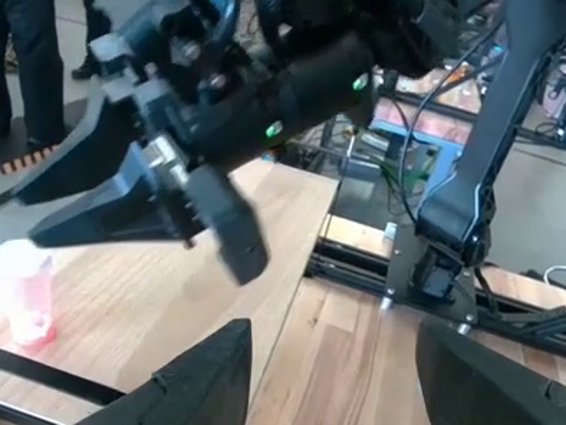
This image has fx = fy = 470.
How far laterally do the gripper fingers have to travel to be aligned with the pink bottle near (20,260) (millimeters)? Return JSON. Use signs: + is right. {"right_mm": -161}
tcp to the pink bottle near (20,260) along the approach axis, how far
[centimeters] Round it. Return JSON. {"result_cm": 14}
